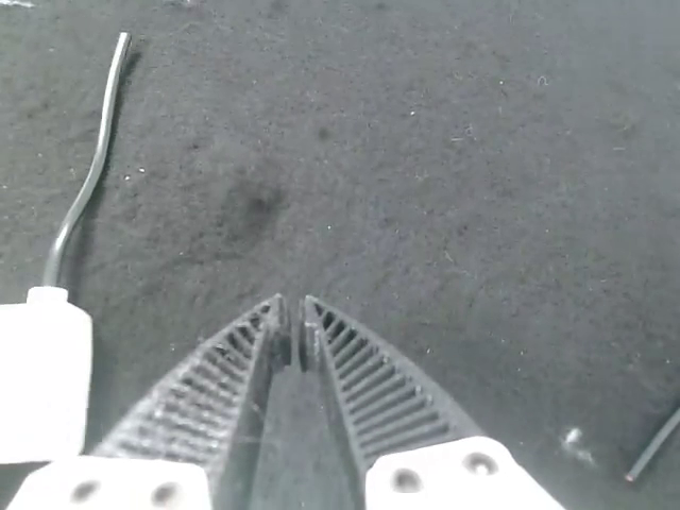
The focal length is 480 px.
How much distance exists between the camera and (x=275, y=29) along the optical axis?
0.241 meters

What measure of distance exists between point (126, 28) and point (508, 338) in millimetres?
228

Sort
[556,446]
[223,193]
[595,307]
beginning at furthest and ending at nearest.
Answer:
[223,193] > [595,307] > [556,446]

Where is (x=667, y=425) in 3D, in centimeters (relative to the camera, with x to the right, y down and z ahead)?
(11.1, 5.9, 16.1)

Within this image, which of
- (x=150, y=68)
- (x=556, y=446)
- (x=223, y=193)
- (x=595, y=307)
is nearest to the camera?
(x=556, y=446)

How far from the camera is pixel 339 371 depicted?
0.104 m

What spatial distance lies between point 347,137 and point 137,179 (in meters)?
0.091

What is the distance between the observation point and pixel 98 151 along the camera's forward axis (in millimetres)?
209

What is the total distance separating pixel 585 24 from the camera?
0.791ft

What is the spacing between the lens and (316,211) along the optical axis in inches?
7.77

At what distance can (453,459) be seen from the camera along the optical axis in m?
0.078

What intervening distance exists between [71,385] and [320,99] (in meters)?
0.152

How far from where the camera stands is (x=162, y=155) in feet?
0.685

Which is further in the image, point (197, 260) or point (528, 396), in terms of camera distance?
point (197, 260)

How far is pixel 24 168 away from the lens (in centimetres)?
20.5

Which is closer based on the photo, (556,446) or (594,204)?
(556,446)

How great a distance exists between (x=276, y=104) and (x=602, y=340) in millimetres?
164

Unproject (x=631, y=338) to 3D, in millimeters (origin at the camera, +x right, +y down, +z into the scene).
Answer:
(107, 32, 175)

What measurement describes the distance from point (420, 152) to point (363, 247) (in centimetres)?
5.2

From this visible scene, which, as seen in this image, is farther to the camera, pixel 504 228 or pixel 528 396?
pixel 504 228

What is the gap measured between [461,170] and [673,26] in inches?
5.69

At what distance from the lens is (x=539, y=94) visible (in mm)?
223

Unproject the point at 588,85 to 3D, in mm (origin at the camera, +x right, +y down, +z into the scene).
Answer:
(118, -76, 225)
